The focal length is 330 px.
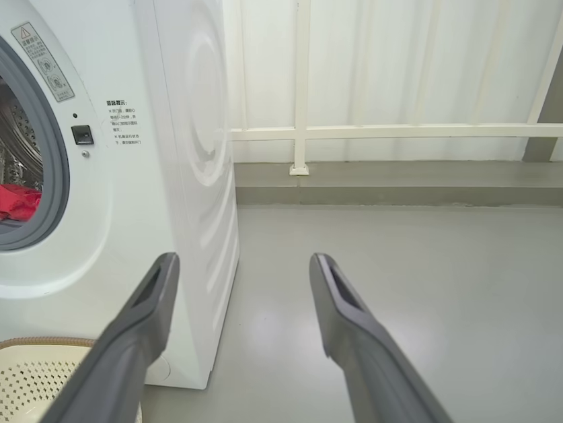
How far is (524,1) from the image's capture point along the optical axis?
115.8 centimetres

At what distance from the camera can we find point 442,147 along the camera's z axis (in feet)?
4.744

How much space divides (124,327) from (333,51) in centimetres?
132.9

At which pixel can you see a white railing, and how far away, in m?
[409, 131], 1.289 m

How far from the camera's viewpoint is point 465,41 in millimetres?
1212

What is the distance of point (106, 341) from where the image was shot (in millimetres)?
70

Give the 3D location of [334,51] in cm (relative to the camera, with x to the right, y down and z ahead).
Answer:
(17.7, -56.2, 124.6)

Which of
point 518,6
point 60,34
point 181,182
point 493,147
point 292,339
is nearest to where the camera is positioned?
point 60,34

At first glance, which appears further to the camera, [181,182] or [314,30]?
[314,30]

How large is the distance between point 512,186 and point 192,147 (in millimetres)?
1155

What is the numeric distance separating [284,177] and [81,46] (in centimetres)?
101.8

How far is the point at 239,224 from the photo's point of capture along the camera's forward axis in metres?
1.112

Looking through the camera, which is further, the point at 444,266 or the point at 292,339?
the point at 444,266

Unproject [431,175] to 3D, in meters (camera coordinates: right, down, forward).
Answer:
(0.533, -0.127, 1.301)

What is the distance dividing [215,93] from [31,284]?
0.450m

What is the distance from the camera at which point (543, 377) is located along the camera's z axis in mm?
622

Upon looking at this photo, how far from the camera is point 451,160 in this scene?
1.450 meters

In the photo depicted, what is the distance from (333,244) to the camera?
1011 mm
